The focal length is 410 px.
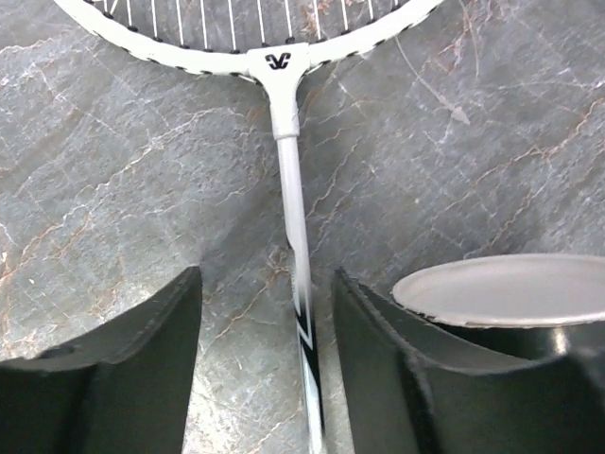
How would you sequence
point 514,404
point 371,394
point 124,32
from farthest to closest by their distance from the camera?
1. point 124,32
2. point 371,394
3. point 514,404

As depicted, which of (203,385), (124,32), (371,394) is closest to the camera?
(371,394)

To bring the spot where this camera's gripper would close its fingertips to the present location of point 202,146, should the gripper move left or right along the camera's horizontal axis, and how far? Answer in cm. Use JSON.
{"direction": "left", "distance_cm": 2.4}

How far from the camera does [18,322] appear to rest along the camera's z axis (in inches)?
6.03

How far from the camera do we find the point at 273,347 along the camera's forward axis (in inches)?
6.17

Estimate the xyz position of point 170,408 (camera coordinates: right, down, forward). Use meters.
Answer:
(-0.031, 0.043, 0.094)

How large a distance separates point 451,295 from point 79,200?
0.13m

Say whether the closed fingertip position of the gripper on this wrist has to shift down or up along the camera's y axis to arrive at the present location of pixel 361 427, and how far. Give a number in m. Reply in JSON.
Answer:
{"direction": "down", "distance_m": 0.031}

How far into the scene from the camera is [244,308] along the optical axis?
155 millimetres

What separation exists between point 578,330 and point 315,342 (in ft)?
0.26

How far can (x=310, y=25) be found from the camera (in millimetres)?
147

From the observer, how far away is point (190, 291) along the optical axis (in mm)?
117

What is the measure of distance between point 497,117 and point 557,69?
26 mm

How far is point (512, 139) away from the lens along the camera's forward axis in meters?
0.15

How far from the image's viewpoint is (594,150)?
15.4 cm

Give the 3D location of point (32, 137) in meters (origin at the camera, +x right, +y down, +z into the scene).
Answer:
(-0.103, -0.034, 0.147)

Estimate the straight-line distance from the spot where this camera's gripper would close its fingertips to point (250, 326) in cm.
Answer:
2.3

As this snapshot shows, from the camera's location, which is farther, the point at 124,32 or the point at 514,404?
the point at 124,32

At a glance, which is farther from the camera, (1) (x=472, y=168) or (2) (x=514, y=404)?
(1) (x=472, y=168)

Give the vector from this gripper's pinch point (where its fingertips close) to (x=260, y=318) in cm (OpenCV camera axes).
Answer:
(-0.3, 1.8, 0.7)

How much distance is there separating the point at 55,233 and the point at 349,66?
12.7 cm

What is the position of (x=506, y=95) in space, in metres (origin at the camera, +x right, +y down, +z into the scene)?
(0.072, -0.047, 0.151)

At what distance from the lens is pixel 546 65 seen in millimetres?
150

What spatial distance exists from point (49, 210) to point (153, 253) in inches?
1.72

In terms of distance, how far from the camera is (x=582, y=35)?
15.0 centimetres
